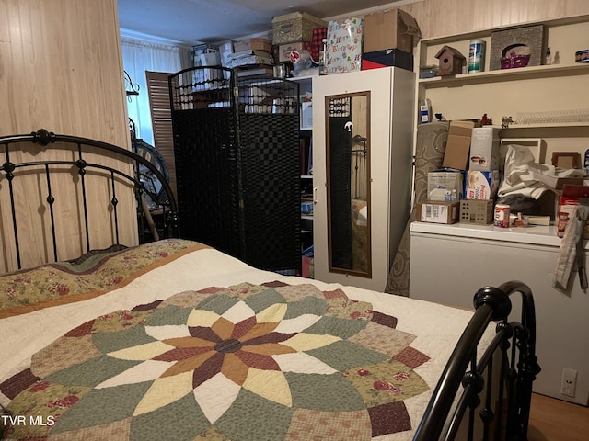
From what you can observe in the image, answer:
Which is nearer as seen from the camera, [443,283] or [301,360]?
[301,360]

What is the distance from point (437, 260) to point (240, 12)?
241cm

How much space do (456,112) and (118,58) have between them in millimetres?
2218

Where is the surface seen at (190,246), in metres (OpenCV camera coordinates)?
(-0.53, 0.14, 2.21)

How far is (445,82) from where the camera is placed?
303 centimetres

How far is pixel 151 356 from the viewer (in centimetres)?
133

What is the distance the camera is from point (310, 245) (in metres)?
3.87

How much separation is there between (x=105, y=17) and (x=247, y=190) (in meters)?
1.35

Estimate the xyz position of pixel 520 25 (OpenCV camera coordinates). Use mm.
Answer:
(1371, -1187, 2607)

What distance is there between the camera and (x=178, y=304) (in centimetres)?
172

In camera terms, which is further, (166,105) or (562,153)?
(166,105)

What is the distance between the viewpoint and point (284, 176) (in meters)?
3.24

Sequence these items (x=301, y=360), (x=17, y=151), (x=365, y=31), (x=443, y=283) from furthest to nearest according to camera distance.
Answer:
(x=365, y=31) > (x=443, y=283) > (x=17, y=151) > (x=301, y=360)

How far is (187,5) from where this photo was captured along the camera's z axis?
10.4ft

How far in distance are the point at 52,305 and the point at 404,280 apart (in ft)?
6.98

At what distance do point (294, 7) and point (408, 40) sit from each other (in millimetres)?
934

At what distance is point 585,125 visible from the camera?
2.47m

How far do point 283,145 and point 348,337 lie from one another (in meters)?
2.03

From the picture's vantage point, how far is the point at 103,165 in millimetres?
2246

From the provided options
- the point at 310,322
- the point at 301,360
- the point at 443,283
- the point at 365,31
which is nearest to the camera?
the point at 301,360

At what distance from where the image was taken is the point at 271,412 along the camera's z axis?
1.04 m

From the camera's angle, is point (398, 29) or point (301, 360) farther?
point (398, 29)

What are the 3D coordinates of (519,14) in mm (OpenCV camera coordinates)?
(1432, -1315, 2734)
